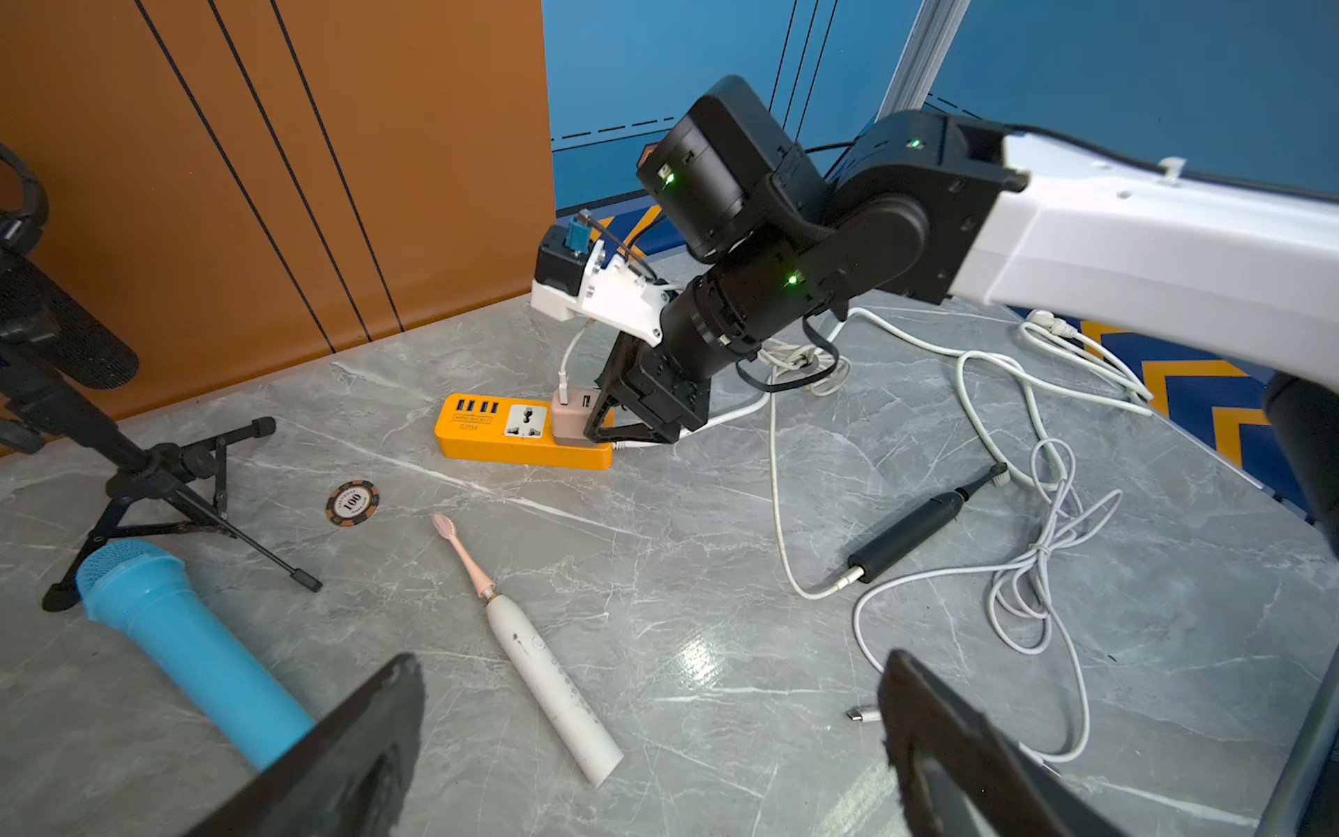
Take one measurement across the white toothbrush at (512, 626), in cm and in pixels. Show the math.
Physical span ≈ 21.8 cm
Opposite edges: (437, 514), (610, 773)
Span in the image = √((610 − 437)² + (773 − 514)²) = 311 px
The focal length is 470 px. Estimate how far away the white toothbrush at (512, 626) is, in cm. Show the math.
Depth = focal length × physical span / span in the image = 470 × 21.8 / 311 = 32.9 cm
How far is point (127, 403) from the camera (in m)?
0.44
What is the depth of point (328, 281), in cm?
47.0
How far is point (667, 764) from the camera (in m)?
0.31
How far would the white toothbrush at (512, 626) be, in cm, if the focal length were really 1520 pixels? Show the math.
Depth = focal length × physical span / span in the image = 1520 × 21.8 / 311 = 106.5 cm
